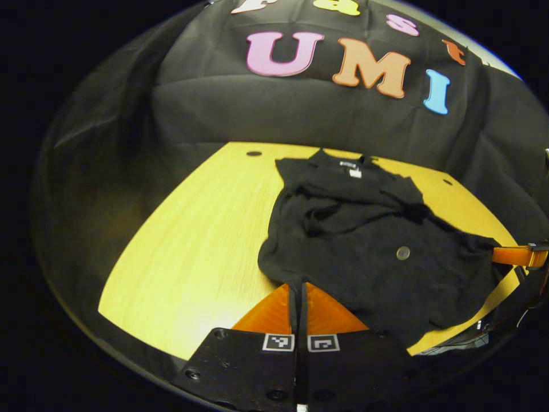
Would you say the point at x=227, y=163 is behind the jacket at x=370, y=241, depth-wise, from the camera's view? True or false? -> true
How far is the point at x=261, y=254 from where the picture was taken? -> 0.219 metres
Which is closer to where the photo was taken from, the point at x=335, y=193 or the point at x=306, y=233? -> the point at x=306, y=233
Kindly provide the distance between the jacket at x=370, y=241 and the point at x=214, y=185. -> 0.338 metres
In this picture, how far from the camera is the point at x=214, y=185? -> 0.393 metres
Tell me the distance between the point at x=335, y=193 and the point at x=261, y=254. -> 0.187 metres
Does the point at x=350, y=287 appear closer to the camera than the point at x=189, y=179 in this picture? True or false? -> true
